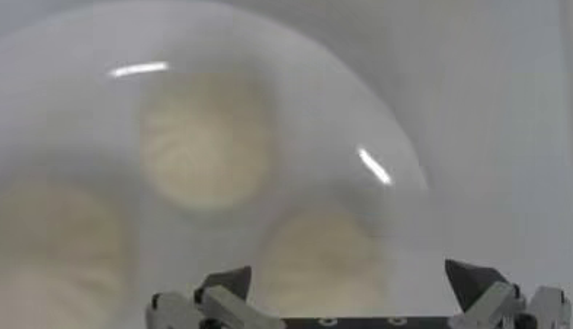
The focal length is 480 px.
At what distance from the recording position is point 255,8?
302 millimetres

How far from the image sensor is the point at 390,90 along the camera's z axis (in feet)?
1.055

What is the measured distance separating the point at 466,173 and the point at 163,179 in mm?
204

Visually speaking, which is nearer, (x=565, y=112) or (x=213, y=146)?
(x=213, y=146)

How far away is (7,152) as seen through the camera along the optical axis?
0.826ft

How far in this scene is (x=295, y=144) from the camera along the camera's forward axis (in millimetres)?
295

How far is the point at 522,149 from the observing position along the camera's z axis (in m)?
0.351

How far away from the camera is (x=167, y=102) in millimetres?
277

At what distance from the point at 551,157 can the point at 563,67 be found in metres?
0.077

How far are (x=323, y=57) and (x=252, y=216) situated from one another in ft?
0.340

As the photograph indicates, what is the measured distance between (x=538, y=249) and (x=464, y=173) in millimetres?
86

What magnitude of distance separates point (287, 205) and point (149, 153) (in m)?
0.084

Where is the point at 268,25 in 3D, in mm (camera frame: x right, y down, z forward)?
(-10, -82, 286)

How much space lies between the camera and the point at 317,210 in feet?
0.972

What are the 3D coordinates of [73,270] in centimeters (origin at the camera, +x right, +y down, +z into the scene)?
(-10.8, 5.4, 25.6)

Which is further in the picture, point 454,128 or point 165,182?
point 454,128

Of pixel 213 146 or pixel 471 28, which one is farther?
pixel 471 28

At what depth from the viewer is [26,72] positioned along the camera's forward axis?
253 millimetres

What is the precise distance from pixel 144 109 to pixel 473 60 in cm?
23.3

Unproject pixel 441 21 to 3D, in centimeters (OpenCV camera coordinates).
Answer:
(11.3, -10.5, 34.2)

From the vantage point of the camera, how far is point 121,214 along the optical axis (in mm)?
265
